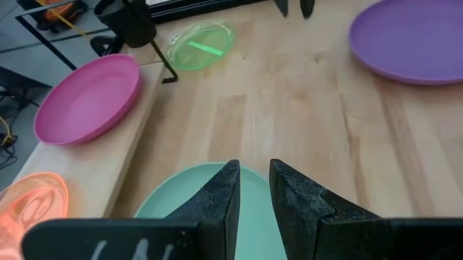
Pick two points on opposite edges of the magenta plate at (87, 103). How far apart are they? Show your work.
Actual size ≈ 18.7 cm
Edges: (40, 140), (136, 64)
Size in the image = √((136 - 40)² + (140 - 64)²) = 122 px
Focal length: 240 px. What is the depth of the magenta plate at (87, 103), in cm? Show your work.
Distance from the camera = focal length × actual size / size in the image = 240 × 18.7 / 122 = 36.8 cm
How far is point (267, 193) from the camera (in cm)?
26.3
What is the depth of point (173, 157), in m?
0.353
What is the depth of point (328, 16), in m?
0.439
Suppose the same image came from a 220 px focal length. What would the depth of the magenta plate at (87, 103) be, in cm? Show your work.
Distance from the camera = focal length × actual size / size in the image = 220 × 18.7 / 122 = 33.7 cm
